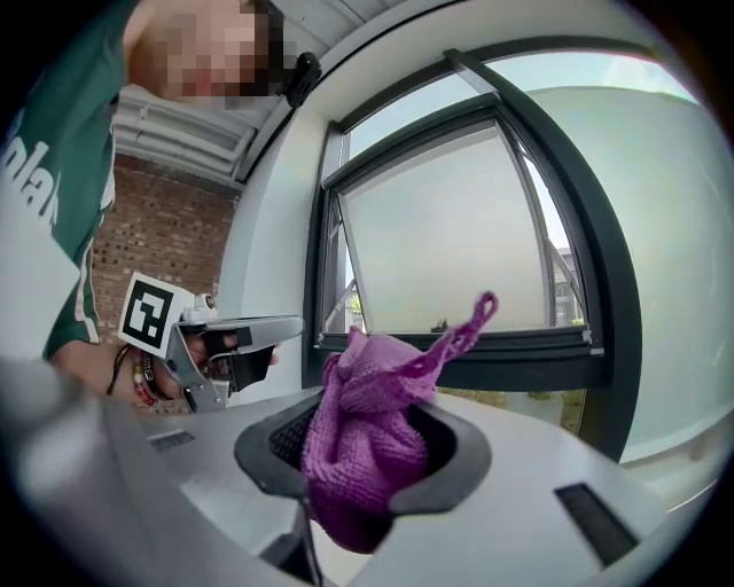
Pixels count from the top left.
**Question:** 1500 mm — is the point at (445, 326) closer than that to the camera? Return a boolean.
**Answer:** true

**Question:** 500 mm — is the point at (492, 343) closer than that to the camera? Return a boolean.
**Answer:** true

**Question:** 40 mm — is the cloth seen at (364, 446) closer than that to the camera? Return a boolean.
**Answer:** false

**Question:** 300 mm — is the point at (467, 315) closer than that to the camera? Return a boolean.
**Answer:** false

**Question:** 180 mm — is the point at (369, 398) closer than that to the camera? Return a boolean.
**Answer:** true

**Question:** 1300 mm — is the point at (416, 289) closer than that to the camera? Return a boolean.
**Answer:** true

